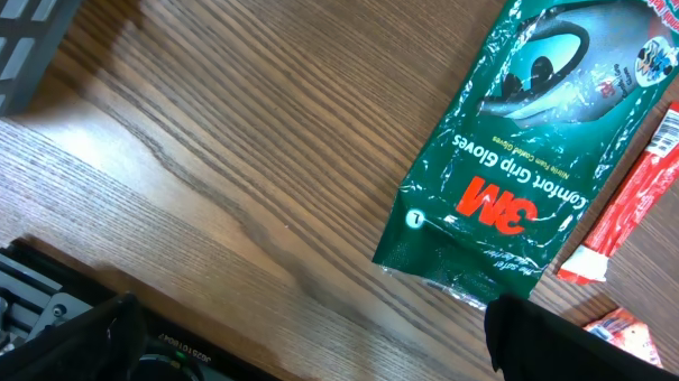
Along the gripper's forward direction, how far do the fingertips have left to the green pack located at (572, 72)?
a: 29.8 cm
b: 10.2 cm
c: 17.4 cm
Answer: c
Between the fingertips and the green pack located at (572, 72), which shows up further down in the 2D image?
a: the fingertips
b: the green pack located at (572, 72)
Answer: a
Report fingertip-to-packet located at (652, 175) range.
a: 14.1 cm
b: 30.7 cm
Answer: b
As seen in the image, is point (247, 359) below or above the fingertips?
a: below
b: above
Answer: a
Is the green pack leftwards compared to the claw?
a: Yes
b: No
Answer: b
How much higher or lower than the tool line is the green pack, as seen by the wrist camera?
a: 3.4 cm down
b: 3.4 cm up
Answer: b
